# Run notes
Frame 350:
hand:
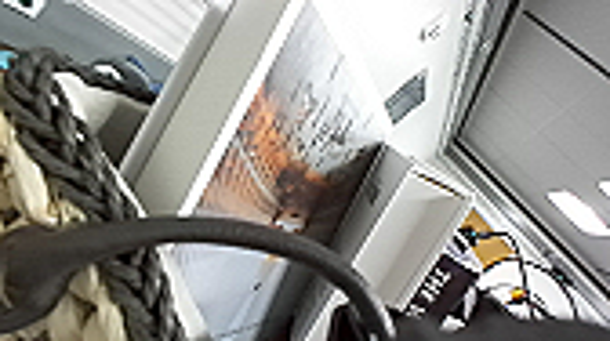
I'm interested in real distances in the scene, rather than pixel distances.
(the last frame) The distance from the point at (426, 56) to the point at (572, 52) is 0.82 metres.
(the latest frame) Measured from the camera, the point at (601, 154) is 2.02 metres away.
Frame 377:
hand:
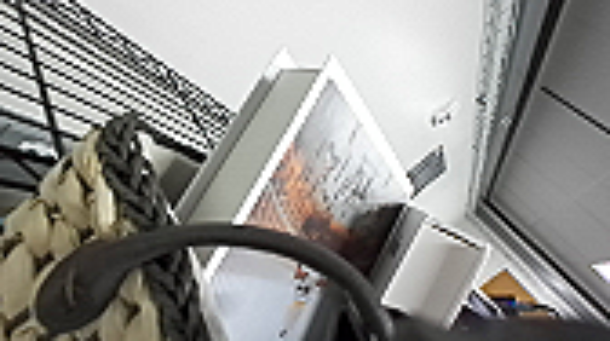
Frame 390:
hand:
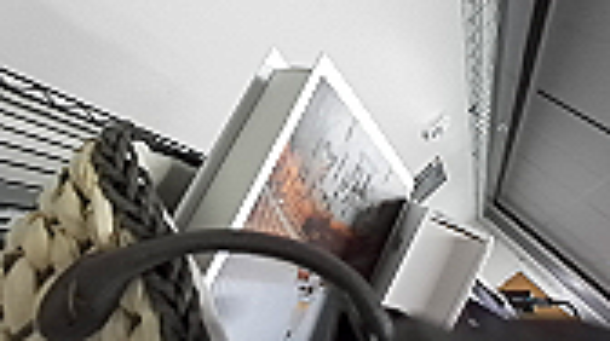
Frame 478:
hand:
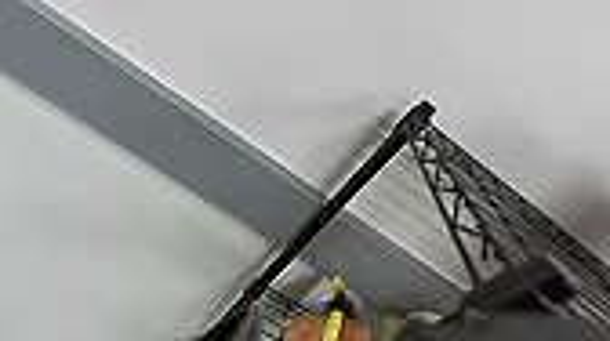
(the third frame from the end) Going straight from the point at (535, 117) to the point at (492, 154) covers 0.34 metres.
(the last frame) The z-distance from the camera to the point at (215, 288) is 0.70 metres.
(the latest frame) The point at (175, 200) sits 0.61 metres from the camera.
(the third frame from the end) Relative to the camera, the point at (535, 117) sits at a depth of 2.02 metres.
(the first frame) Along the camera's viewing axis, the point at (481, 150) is 3.62 metres out.
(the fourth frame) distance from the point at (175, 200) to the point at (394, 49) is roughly 0.45 metres
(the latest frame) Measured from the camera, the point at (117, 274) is 0.71 metres away.
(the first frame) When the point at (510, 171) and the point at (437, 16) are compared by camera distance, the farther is the point at (510, 171).
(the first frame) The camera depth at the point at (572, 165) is 2.35 metres.
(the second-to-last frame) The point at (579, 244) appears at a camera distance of 2.84 metres.
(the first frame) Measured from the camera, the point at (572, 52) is 1.70 metres away.
